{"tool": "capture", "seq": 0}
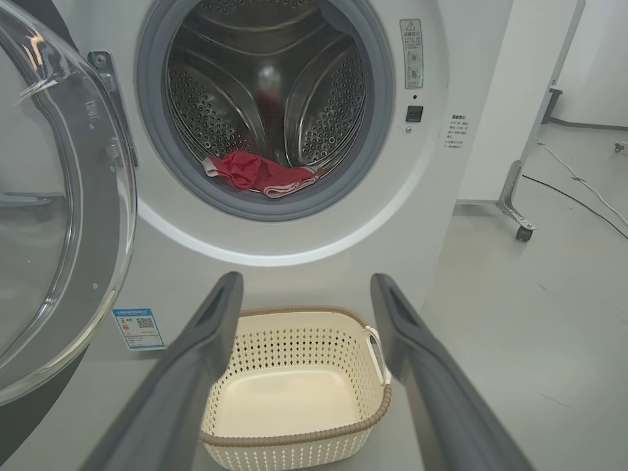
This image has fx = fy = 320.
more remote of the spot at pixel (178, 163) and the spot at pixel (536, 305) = spot at pixel (536, 305)
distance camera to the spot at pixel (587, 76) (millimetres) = 2394
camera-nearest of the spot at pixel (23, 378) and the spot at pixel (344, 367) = spot at pixel (23, 378)
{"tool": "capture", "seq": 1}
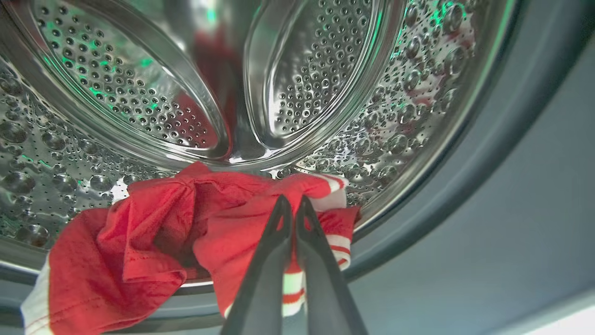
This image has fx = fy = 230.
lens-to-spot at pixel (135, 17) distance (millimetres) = 253
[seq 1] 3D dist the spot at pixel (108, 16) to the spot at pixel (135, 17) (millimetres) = 31
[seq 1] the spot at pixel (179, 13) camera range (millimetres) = 251
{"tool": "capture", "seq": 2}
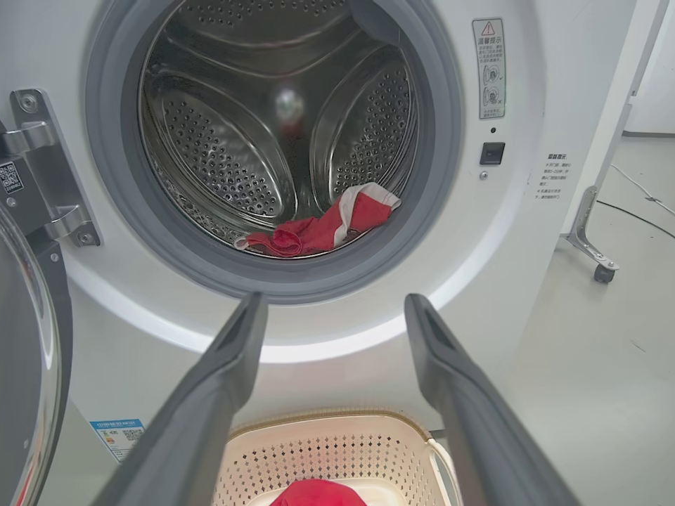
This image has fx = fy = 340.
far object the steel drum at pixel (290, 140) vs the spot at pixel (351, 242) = steel drum at pixel (290, 140)
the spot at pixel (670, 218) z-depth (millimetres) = 1330
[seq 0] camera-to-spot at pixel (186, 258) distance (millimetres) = 487
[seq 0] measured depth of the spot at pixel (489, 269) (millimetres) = 931
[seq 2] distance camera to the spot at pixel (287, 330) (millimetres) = 399
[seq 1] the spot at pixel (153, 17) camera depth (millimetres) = 254
